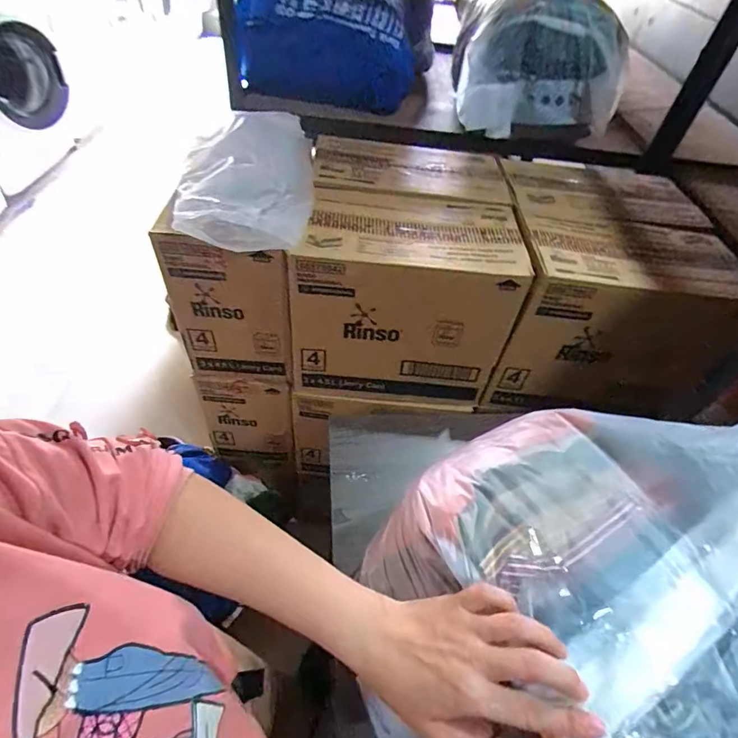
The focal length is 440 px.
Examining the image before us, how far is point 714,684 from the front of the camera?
1.022ft

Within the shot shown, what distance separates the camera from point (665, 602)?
34.6 cm

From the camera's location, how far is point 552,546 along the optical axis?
1.216 feet

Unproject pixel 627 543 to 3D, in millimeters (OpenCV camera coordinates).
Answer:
(217, 147, 374)

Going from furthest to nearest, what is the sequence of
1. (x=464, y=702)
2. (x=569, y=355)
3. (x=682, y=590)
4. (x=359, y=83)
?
(x=359, y=83) > (x=569, y=355) > (x=682, y=590) > (x=464, y=702)

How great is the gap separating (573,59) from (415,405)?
796mm

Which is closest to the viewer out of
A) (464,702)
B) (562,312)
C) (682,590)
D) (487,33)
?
(464,702)

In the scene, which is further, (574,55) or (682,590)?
(574,55)

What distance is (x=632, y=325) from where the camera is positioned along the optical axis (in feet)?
2.53

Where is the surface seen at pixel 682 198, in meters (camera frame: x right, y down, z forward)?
(0.650, -0.353, 0.923)

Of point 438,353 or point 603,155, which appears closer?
point 438,353

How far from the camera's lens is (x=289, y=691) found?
108.0 cm

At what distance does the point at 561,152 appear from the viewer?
3.481 ft

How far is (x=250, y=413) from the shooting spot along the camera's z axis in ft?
3.40

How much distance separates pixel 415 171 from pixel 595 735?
89.1 centimetres

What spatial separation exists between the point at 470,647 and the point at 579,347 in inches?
24.81

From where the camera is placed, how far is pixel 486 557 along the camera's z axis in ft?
1.19

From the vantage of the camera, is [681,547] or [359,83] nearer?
[681,547]

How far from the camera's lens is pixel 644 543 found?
374mm

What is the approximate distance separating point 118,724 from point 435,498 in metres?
0.27

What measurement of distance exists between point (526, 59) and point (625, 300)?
1.909 feet

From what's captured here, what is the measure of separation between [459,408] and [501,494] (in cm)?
56.7

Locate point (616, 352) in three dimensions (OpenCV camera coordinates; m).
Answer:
(0.456, -0.031, 0.821)
